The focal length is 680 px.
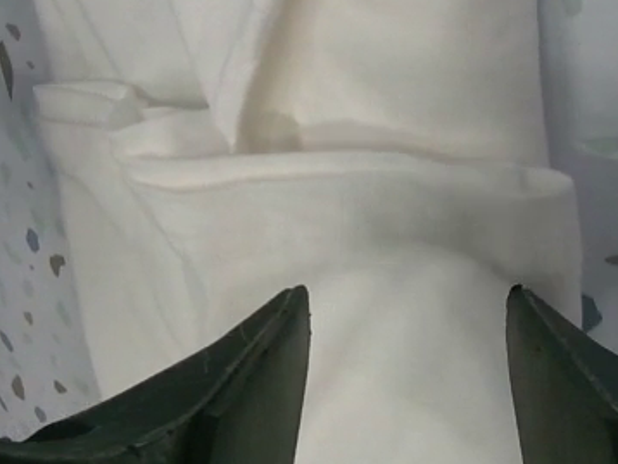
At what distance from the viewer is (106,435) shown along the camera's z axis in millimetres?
72

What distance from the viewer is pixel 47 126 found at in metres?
0.278

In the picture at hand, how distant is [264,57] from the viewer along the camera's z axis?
17.7 cm

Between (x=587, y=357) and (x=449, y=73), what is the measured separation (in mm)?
76

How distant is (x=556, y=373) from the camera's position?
0.093 m

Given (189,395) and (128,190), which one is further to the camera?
(128,190)

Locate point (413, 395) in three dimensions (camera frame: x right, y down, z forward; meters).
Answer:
(0.029, 0.045, 0.184)

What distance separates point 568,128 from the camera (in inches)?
5.75

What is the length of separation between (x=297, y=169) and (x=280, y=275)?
0.117 feet

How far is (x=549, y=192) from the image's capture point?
0.470 ft

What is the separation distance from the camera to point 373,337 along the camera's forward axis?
0.186 metres

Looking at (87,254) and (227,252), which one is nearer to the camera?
(227,252)

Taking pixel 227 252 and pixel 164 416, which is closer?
pixel 164 416

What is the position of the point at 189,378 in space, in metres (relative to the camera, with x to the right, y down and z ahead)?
(-0.016, 0.020, 0.095)

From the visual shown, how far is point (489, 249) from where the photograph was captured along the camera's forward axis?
15.7 centimetres

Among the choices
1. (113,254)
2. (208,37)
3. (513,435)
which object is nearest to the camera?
(513,435)

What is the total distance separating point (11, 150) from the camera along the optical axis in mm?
352

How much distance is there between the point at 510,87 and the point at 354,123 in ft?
0.135

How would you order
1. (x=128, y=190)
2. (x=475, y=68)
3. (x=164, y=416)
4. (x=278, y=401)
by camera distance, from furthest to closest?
1. (x=128, y=190)
2. (x=475, y=68)
3. (x=278, y=401)
4. (x=164, y=416)

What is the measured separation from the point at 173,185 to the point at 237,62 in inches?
1.59

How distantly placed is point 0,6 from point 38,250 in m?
0.124

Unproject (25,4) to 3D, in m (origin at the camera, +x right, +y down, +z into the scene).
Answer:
(-0.114, -0.093, 0.292)
